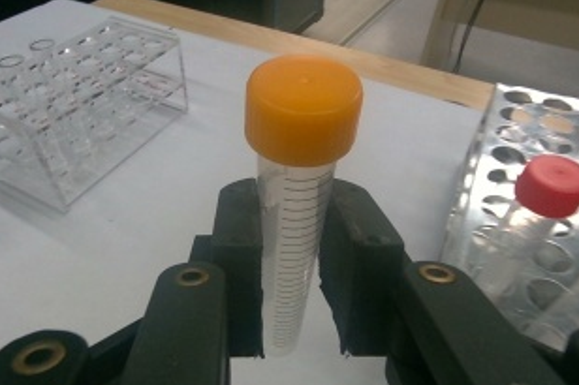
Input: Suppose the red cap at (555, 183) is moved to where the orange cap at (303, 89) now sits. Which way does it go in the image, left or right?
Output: left
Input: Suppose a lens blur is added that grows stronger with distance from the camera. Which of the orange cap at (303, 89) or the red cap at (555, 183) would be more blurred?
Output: the red cap
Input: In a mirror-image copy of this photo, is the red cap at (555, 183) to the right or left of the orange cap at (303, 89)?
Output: left
